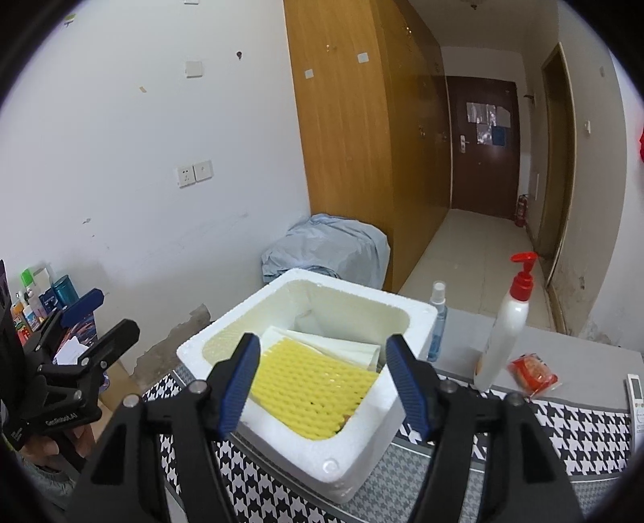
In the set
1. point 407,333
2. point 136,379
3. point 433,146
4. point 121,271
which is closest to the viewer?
point 407,333

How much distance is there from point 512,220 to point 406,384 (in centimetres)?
388.8

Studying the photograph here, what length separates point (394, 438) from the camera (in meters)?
0.243

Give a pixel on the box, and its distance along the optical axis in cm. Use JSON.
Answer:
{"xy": [362, 455], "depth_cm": 11.4}

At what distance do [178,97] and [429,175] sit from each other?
1.947m

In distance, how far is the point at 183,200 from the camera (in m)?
0.928

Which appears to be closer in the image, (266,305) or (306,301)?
(266,305)

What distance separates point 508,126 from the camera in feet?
7.036

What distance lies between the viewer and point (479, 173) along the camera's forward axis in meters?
2.750

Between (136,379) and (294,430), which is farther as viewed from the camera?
(136,379)

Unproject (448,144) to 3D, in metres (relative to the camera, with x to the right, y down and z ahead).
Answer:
(1.687, -1.733, 2.667)

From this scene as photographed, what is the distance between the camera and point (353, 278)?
1.236m

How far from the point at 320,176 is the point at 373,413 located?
4.944ft

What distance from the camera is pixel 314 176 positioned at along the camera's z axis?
1491 mm

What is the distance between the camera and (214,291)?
1177mm

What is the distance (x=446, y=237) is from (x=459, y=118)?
1837 mm

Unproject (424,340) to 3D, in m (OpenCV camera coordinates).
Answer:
(0.080, 0.052, 0.177)

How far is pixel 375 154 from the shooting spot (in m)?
1.193
